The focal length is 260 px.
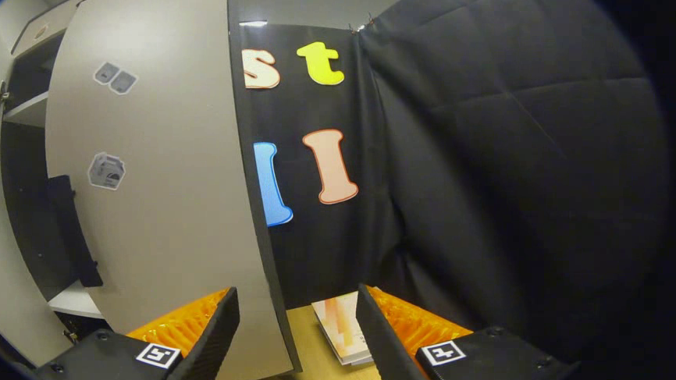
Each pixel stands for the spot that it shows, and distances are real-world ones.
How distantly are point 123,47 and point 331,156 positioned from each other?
2.742 ft

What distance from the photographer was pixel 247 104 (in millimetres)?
275

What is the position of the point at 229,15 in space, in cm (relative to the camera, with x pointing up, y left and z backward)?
(28.1, 13.7, -24.2)

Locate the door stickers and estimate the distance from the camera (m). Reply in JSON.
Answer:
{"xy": [107, 171], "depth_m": 0.192}

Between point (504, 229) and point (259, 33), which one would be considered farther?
point (259, 33)

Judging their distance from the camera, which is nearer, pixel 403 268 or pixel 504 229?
pixel 504 229

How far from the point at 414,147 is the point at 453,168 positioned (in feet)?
0.665

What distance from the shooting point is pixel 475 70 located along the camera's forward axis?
63.4cm

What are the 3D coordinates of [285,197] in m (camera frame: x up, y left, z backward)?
(-0.028, 0.184, -0.854)

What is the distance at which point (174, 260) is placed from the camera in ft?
0.808

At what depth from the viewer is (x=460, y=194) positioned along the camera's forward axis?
0.804m

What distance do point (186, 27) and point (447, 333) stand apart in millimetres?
420

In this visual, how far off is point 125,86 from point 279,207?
625mm

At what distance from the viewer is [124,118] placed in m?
0.196

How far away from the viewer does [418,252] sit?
990mm

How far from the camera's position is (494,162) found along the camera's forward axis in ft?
2.194

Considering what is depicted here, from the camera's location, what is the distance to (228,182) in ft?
0.902

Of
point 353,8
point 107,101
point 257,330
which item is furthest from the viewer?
point 353,8
